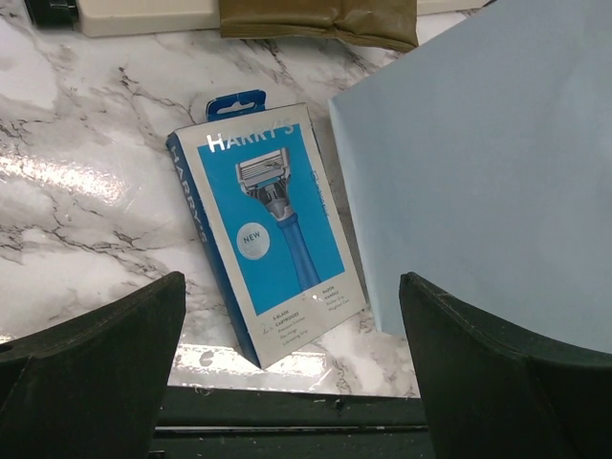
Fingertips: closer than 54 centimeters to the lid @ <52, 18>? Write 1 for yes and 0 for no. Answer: 1
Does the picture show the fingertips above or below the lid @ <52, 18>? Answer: below
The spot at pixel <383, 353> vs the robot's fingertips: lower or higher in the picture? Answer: lower
